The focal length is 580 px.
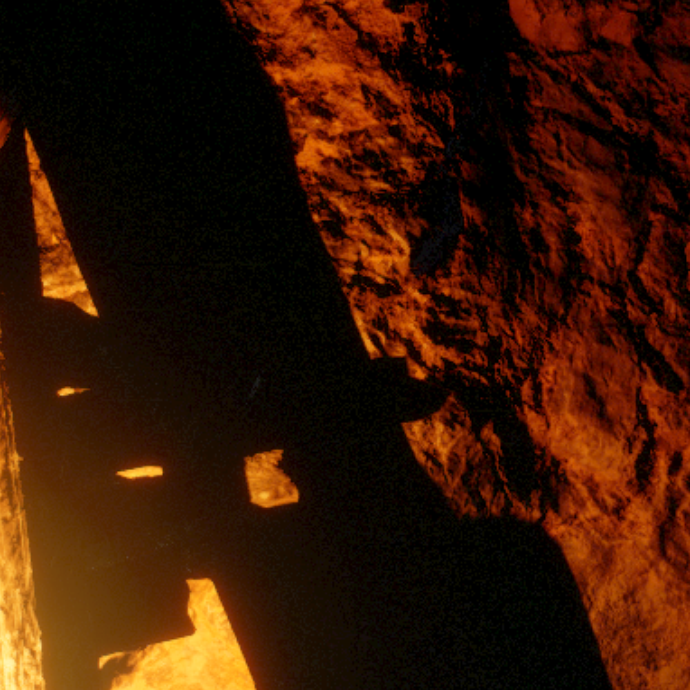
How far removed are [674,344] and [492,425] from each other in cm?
82

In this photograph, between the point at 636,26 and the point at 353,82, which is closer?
the point at 353,82

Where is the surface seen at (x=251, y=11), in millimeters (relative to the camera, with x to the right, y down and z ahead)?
(-318, -1166, 1987)

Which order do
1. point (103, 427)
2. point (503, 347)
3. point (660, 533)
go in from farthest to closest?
point (660, 533) > point (503, 347) > point (103, 427)

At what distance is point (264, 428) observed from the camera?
2.03 meters

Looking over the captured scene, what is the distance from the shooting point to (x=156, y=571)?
5.76ft

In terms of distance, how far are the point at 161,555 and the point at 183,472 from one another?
0.24 metres

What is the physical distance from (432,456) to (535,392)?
48 centimetres

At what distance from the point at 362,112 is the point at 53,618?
1706 mm

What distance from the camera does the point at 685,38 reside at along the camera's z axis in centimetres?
210

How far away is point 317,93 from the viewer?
1974 millimetres

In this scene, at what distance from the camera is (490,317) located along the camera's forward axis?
2064 millimetres

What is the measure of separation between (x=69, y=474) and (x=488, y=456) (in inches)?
53.7

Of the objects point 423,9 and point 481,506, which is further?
point 481,506

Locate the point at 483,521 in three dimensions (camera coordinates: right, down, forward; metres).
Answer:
(0.52, 0.65, 2.16)

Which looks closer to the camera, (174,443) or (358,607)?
(174,443)

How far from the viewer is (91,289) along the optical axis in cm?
196

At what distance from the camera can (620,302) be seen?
2183mm

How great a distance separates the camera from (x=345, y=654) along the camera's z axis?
2174mm

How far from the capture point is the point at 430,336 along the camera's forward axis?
201 centimetres

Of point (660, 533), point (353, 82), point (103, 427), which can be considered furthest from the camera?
point (660, 533)

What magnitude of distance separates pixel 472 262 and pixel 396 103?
0.61 metres

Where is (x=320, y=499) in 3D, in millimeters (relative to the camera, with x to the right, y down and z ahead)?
(-76, 541, 2100)
